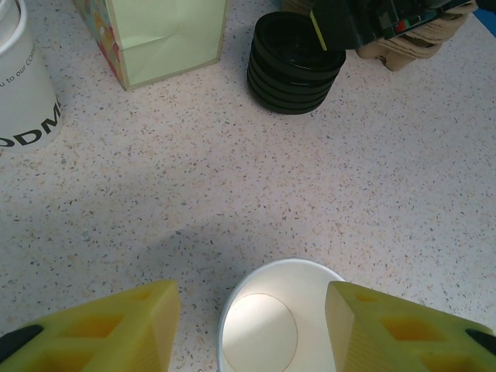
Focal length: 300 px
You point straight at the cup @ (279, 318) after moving 2.2 cm right and 13.5 cm down.
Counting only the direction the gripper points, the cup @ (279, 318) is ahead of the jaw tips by 10.3 cm.
